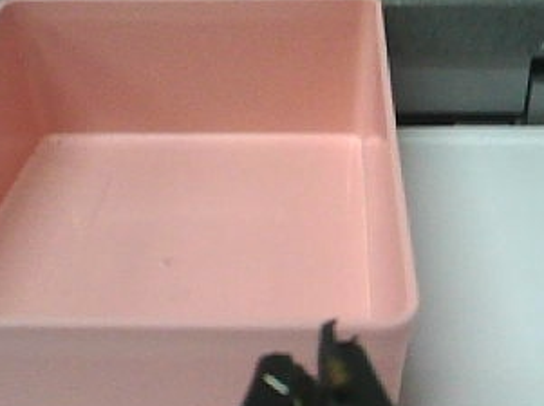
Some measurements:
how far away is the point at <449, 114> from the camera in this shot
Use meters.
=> ~0.620 meters
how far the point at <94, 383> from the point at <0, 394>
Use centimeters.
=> ~3.5 centimeters
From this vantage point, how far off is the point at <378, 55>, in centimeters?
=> ~48.7 centimeters
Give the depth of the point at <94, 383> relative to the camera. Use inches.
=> ~12.5 inches
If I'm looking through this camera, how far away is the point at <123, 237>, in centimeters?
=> ~51.1 centimeters
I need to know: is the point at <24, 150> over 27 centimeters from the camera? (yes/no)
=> yes
